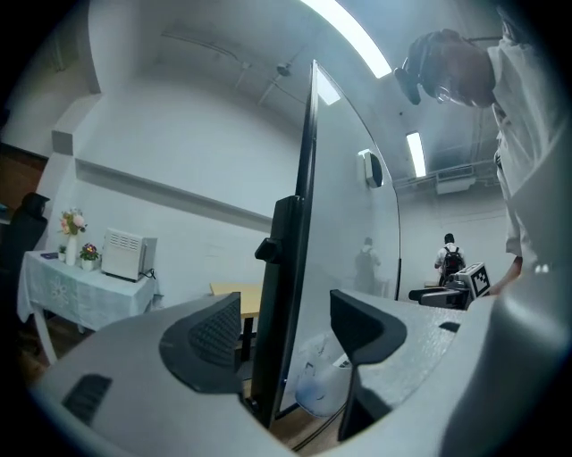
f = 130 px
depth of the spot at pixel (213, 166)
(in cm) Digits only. 121.5
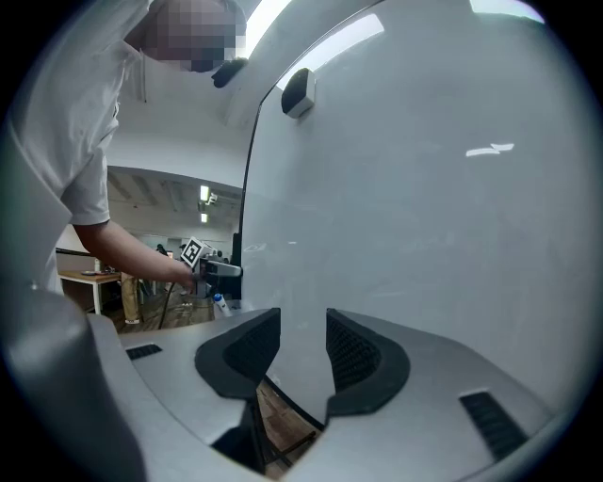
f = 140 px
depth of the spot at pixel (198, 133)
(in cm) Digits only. 160.6
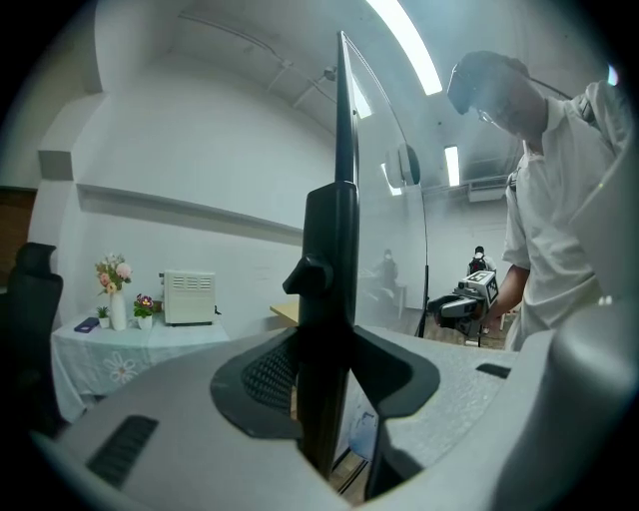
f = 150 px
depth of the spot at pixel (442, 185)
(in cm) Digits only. 303.4
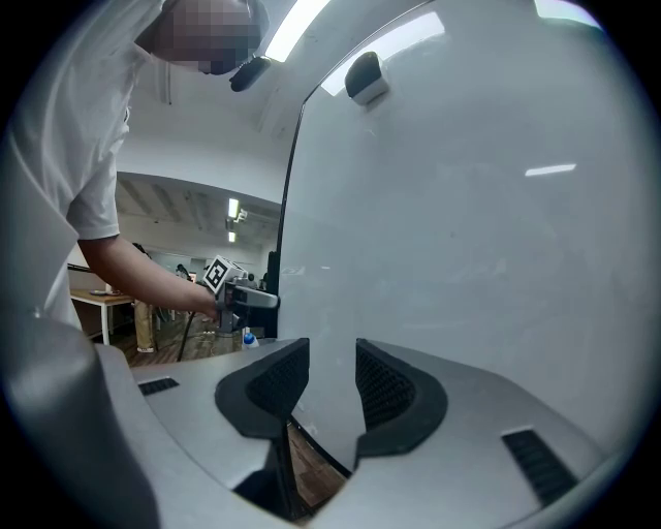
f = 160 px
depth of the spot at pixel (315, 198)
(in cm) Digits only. 26.3
